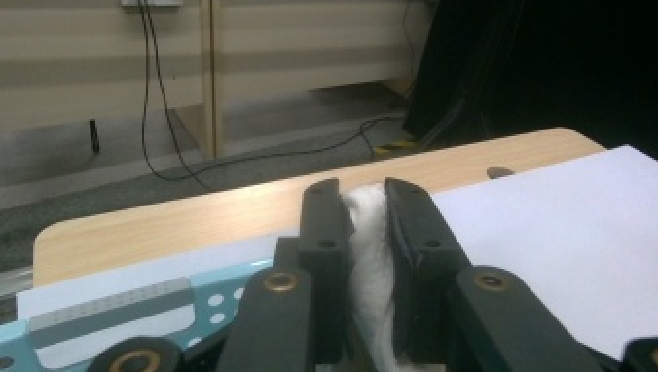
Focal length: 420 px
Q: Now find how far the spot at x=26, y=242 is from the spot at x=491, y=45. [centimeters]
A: 153.8 cm.
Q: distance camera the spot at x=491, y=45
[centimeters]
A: 141.3 cm.
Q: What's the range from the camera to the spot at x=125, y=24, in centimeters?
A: 115.4 cm.
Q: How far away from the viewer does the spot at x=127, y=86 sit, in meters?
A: 1.254 m.
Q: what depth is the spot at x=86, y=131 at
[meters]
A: 1.614 m.
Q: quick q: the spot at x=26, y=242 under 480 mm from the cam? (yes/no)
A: No.
